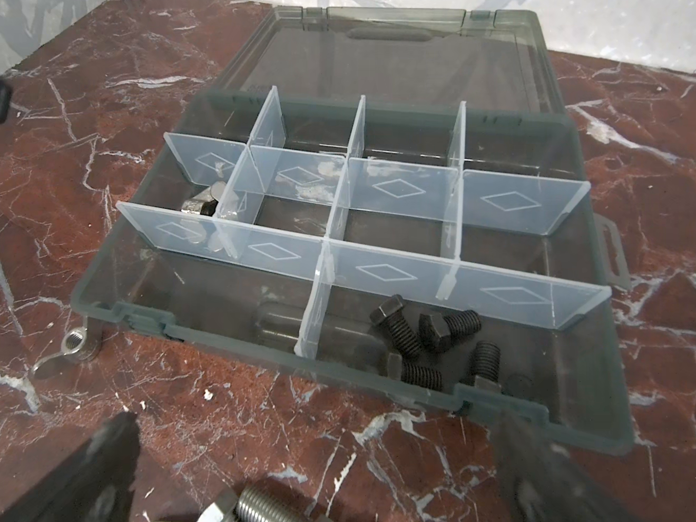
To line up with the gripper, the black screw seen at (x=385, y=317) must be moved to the left in this image.
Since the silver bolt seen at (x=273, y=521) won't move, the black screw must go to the left in the image to meet it.
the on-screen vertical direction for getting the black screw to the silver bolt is down
